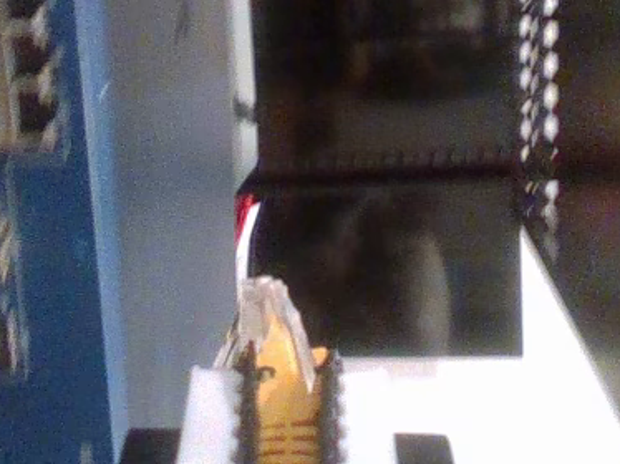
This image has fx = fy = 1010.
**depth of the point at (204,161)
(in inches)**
16.7 in from the camera.

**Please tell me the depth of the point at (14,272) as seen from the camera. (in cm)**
Close to 27.1 cm.

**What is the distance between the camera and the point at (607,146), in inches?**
Around 14.9 in.

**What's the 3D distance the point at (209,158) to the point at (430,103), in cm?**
Just about 196.9 cm.

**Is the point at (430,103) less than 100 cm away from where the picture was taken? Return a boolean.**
False

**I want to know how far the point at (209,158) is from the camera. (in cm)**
That's 43.7 cm.

